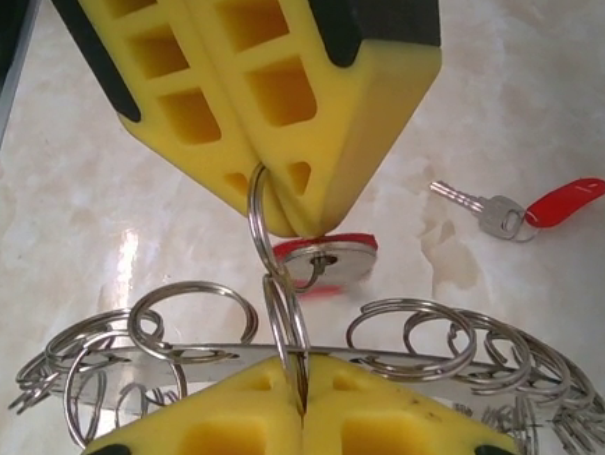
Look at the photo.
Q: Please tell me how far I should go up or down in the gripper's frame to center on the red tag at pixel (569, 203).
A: 0.066 metres down
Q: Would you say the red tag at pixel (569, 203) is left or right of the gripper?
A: Right
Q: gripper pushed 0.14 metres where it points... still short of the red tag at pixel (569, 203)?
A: Yes
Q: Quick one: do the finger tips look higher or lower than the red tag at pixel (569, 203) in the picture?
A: Lower
